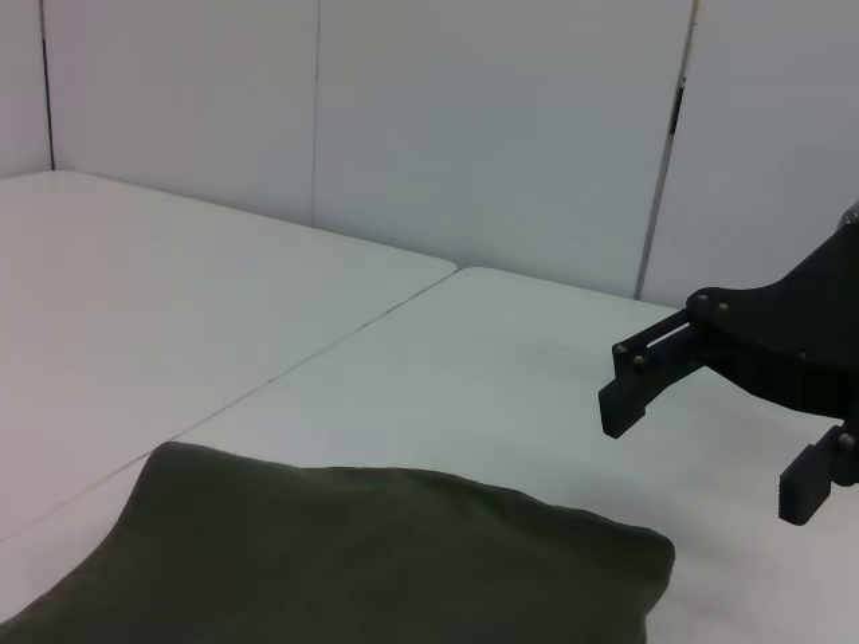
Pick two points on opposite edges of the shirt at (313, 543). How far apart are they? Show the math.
True span ≈ 26.9 cm
Opposite edges: (101, 543), (670, 543)
Apparent span = 670 − 101 = 569 px
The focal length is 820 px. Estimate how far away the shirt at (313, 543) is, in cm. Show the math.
Depth = focal length × true span / apparent span = 820 × 26.9 / 569 = 38.8 cm
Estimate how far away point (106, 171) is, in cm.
102.1
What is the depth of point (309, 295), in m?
0.72
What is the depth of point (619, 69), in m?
0.76
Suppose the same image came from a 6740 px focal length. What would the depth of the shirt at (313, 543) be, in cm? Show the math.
Depth = focal length × true span / apparent span = 6740 × 26.9 / 569 = 318.6 cm
